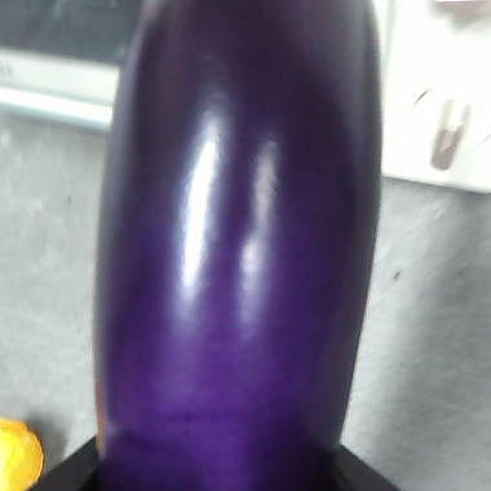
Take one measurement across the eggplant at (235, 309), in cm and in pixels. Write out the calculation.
Physical size ≈ 3.8 cm
Edges: (96, 303), (362, 315)
Size in the image = √((362 − 96)² + (315 − 303)²) = 266 px
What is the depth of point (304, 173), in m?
0.070
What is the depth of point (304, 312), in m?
0.074
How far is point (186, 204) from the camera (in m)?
0.071
